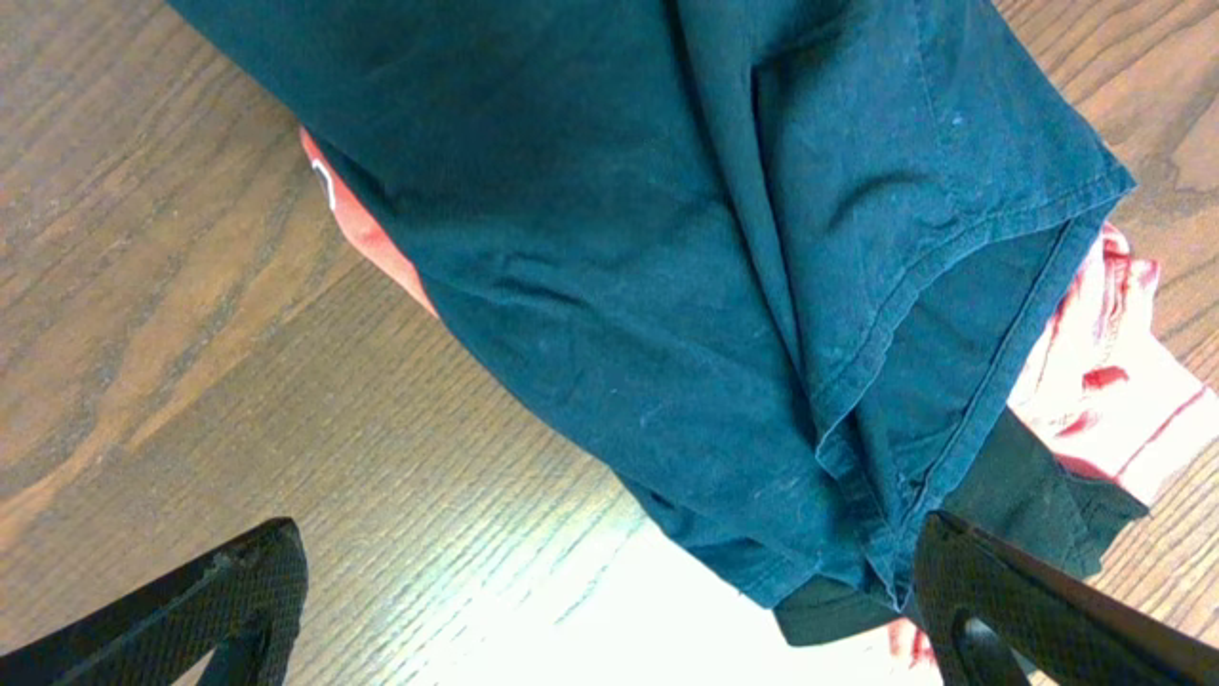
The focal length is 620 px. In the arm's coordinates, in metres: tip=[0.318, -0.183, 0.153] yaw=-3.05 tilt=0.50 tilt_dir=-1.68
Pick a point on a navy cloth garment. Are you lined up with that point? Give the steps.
Navy cloth garment: at (743, 208)
Where the gripper would land: (562, 448)
Error right in the picture ~ 0.059 m
Error up in the picture ~ 0.088 m
Picture right, in the arm's axes = (cos(yaw), sin(yaw)) = (cos(-3.05), sin(-3.05)) = (-0.996, -0.091)
Picture up, in the arm's axes = (-sin(yaw), cos(yaw)) = (0.091, -0.996)
Move = error right * picture right + error up * picture up = 0.059 * (-0.996, -0.091) + 0.088 * (0.091, -0.996) = (-0.051, -0.093) m
Target = tip + move = (0.318, -0.183) + (-0.051, -0.093) = (0.267, -0.276) m
Distance to move = sqrt((-0.051)**2 + (-0.093)**2) = 0.106 m
Lined up (within 0.02 m)? 0.106 >= 0.02, so no
